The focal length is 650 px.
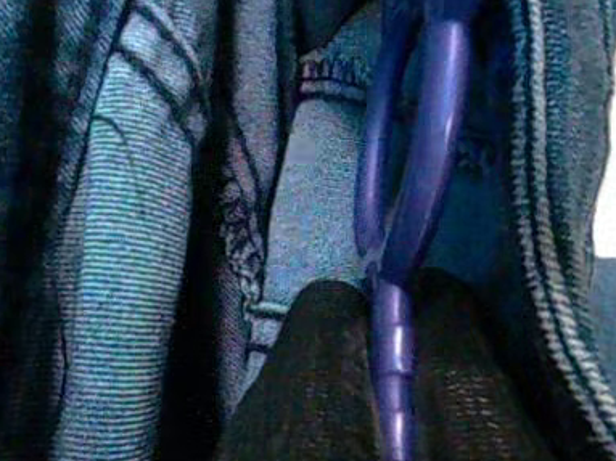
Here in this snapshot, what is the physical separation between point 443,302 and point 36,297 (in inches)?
2.08

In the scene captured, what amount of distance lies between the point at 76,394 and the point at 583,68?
74mm

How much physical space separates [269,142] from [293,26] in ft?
0.082

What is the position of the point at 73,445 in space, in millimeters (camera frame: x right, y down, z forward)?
(-31, 28, 84)

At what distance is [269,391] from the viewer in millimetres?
67

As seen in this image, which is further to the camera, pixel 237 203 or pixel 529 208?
pixel 237 203

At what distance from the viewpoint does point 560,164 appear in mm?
66

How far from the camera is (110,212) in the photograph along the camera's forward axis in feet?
0.286

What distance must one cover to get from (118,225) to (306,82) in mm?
53

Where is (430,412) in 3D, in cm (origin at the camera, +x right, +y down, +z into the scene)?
(1.2, 1.8, 6.5)

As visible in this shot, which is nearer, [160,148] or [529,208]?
[529,208]

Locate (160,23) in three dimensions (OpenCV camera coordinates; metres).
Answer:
(-0.021, -0.030, 0.092)

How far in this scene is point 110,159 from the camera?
8.8 cm

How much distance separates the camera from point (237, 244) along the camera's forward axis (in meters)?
0.115

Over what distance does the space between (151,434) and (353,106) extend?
0.221 feet

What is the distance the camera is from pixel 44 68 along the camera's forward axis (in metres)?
0.084

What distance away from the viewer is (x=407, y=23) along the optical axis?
92 millimetres

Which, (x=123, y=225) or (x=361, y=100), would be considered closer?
(x=123, y=225)

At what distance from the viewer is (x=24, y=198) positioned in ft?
0.275

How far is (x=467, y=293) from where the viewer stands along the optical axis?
8.1cm

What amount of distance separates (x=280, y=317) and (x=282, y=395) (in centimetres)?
4.7
